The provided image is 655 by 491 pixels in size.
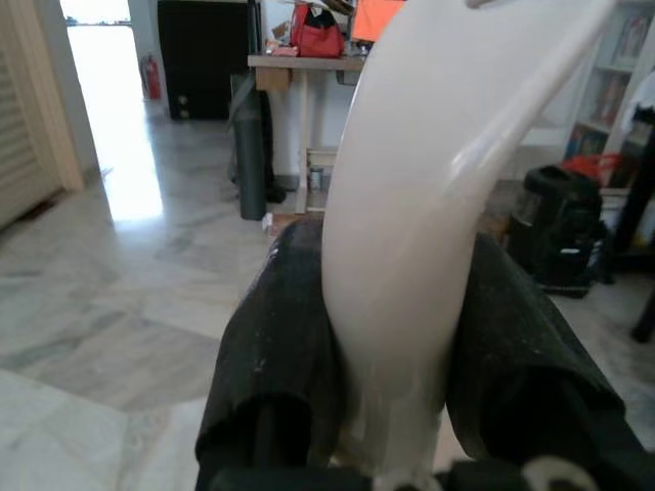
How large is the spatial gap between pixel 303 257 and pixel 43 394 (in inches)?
48.27

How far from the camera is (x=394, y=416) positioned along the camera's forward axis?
0.07 m

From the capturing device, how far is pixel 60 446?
0.90m

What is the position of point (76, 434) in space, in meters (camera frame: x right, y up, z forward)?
(-0.565, -0.433, 0.925)

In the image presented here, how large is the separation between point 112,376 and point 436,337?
1205 millimetres

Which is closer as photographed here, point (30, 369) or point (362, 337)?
point (362, 337)

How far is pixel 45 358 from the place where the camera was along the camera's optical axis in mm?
1110

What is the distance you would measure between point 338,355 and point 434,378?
16 mm

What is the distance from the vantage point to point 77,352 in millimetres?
1134

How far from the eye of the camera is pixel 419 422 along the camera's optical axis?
66 millimetres

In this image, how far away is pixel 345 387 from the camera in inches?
2.51

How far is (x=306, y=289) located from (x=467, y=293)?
0.03m

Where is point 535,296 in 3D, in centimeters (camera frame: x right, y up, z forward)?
(3.8, -1.0, 7.5)

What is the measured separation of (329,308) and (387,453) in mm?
28

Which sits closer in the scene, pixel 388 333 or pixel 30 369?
pixel 388 333

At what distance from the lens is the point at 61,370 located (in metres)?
1.07

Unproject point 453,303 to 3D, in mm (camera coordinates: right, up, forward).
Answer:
(18, -9, 58)

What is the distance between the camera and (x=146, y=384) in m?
1.05

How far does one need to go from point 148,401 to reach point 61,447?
0.19 meters

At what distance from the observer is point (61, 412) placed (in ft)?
3.17

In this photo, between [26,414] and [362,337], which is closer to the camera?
[362,337]
